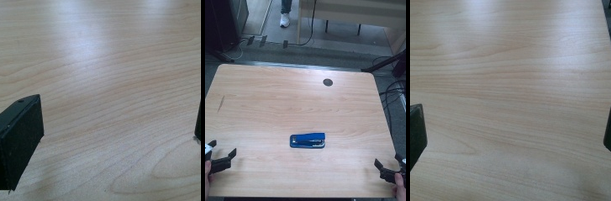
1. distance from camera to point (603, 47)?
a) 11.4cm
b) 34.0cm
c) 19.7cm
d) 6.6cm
c) 19.7cm
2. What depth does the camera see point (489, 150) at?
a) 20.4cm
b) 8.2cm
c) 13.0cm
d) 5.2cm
c) 13.0cm
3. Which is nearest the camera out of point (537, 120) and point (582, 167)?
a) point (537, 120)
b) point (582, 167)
b) point (582, 167)
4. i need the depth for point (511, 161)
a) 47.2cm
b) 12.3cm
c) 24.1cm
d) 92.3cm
b) 12.3cm
